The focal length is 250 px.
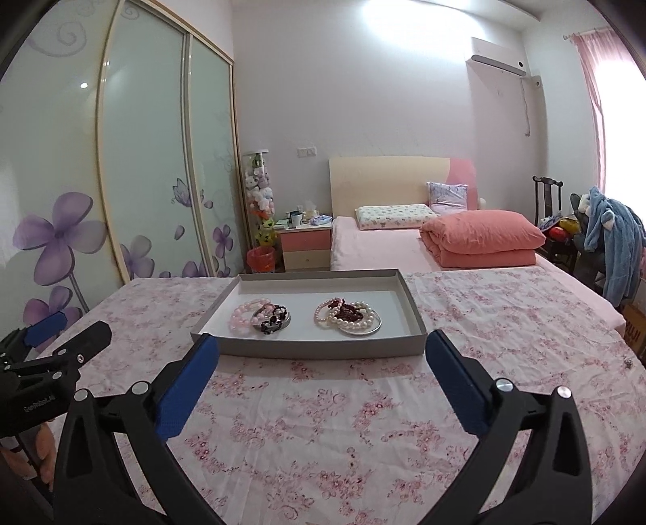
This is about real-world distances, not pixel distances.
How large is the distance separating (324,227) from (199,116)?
1.414 meters

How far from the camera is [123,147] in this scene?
33.27 inches

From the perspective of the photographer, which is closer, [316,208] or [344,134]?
[344,134]

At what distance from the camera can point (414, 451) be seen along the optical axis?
171mm

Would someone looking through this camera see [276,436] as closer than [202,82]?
Yes

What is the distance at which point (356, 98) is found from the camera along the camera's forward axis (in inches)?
78.81

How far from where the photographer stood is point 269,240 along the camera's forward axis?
231.9cm

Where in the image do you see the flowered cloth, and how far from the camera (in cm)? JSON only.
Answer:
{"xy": [505, 331], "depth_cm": 30.1}

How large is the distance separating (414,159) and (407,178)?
20.2 cm

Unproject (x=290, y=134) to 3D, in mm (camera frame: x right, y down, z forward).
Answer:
(-308, -1232, 2177)

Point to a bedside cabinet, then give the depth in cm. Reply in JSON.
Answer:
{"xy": [305, 246], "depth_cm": 219.6}

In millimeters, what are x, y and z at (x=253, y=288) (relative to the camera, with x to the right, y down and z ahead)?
(-143, 54, 502)

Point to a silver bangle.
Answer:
[349,317]

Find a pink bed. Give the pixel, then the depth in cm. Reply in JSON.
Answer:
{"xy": [404, 242], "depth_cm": 161.9}

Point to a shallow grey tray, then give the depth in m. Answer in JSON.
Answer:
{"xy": [412, 307], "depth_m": 0.365}

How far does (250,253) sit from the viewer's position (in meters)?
2.236

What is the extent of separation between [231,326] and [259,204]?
6.562 feet

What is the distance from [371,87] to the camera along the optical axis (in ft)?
6.380

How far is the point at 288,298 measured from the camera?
469 mm

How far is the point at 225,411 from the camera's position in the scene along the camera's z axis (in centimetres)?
23.1

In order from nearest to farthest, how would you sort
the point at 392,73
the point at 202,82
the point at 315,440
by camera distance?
the point at 315,440, the point at 202,82, the point at 392,73

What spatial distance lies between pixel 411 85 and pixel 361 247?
5.885ft
